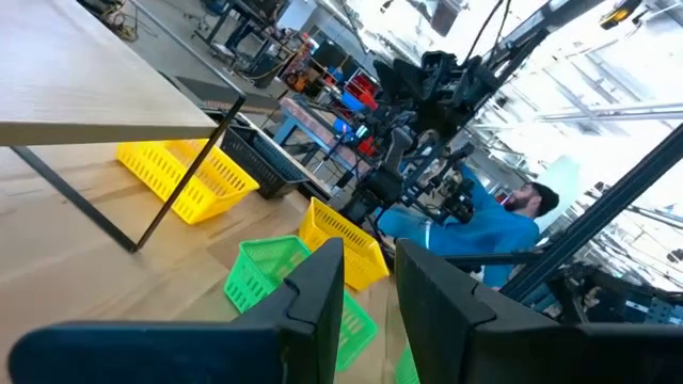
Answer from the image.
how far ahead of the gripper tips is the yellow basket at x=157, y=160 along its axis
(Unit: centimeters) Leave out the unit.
28.6
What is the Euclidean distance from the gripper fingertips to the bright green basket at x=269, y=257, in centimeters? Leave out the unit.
31.7
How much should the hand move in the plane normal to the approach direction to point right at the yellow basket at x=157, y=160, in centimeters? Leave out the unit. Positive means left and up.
(+22.5, -4.2)
